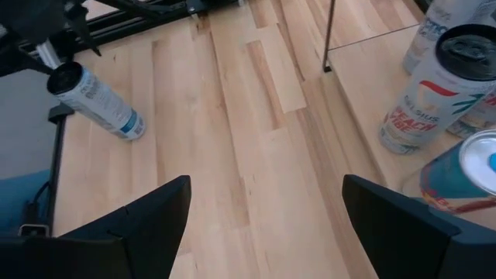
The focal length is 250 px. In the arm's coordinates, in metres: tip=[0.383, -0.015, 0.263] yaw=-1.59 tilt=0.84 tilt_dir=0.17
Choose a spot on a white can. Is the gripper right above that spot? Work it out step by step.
White can: pixel (450, 12)
Spot straight below the gripper: (293, 240)
Gap right in the image ≈ 0.187 m
Gap up in the image ≈ 0.211 m
Image right, in the arm's axes = (cos(yaw), sin(yaw)) = (cos(-1.59), sin(-1.59)) = (-0.019, -1.000)
Image up, in the arm's axes = (-sin(yaw), cos(yaw)) = (1.000, -0.019)
Move = gap right * image right + gap up * image up = 0.187 * (-0.019, -1.000) + 0.211 * (1.000, -0.019) = (0.207, -0.191) m
New position = tip + move = (0.383, -0.015) + (0.207, -0.191) = (0.590, -0.206) m
Distance to move = sqrt(0.207^2 + (-0.191)^2) = 0.282 m
Lined up (within 0.02 m)? 0.282 >= 0.02, so no
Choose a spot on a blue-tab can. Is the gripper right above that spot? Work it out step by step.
Blue-tab can: pixel (453, 183)
Spot straight below the gripper: (293, 240)
Gap right in the image ≈ 0.133 m
Gap up in the image ≈ 0.027 m
Image right, in the arm's axes = (cos(yaw), sin(yaw)) = (cos(-1.59), sin(-1.59)) = (-0.019, -1.000)
Image up, in the arm's axes = (-sin(yaw), cos(yaw)) = (1.000, -0.019)
Move = gap right * image right + gap up * image up = 0.133 * (-0.019, -1.000) + 0.027 * (1.000, -0.019) = (0.024, -0.134) m
New position = tip + move = (0.383, -0.015) + (0.024, -0.134) = (0.407, -0.149) m
Distance to move = sqrt(0.024^2 + (-0.134)^2) = 0.136 m
Lined up (within 0.02 m)? 0.136 >= 0.02, so no
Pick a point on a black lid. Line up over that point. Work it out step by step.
Black lid: pixel (466, 46)
Spot straight below the gripper: (293, 240)
Gap right in the image ≈ 0.150 m
Gap up in the image ≈ 0.122 m
Image right, in the arm's axes = (cos(yaw), sin(yaw)) = (cos(-1.59), sin(-1.59)) = (-0.019, -1.000)
Image up, in the arm's axes = (-sin(yaw), cos(yaw)) = (1.000, -0.019)
Move = gap right * image right + gap up * image up = 0.150 * (-0.019, -1.000) + 0.122 * (1.000, -0.019) = (0.119, -0.152) m
New position = tip + move = (0.383, -0.015) + (0.119, -0.152) = (0.502, -0.167) m
Distance to move = sqrt(0.119^2 + (-0.152)^2) = 0.193 m
Lined up to begin with (within 0.02 m)? 0.193 >= 0.02, so no
